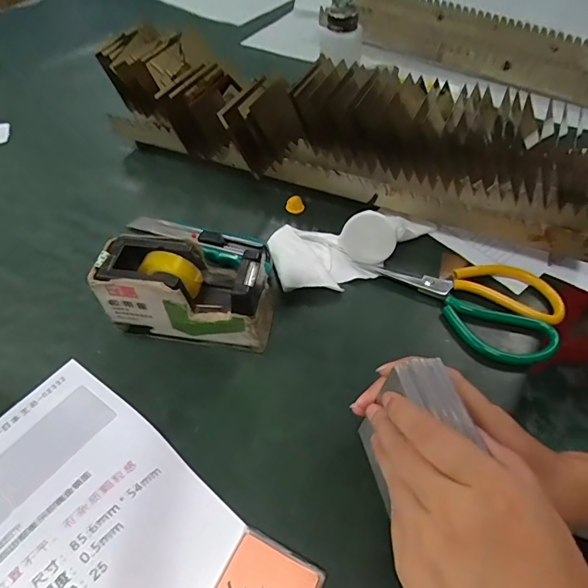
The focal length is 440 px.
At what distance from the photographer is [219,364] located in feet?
1.261

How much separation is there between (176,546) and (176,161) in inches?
16.84

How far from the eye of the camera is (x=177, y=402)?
360 mm

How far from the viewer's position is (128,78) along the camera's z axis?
0.536m

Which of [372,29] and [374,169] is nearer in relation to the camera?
[374,169]

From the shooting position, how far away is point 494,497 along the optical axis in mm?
197

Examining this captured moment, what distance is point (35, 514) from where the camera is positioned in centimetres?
29.5

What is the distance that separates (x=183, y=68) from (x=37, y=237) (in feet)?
1.333

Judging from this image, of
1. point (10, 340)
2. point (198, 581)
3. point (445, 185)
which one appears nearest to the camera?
point (198, 581)

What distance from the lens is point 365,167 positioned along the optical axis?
1.600 ft

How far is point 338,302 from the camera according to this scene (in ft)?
1.390

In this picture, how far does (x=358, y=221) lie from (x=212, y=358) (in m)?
0.191

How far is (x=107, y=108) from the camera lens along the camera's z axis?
1.942ft

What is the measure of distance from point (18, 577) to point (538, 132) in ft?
2.369

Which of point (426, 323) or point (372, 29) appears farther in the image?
point (372, 29)

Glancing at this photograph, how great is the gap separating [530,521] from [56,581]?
26.3 centimetres

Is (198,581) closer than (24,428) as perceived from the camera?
Yes

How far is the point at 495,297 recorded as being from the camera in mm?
419

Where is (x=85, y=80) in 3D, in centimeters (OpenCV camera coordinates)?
(-30.8, -31.5, 65.7)

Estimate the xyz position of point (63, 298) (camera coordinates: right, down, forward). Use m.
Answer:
(-0.221, 0.005, 0.427)

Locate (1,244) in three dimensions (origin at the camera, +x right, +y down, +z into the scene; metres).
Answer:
(-0.311, -0.052, 0.474)

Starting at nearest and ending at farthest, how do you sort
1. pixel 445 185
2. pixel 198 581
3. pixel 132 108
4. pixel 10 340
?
pixel 198 581, pixel 10 340, pixel 445 185, pixel 132 108

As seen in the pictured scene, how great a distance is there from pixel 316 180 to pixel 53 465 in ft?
1.192
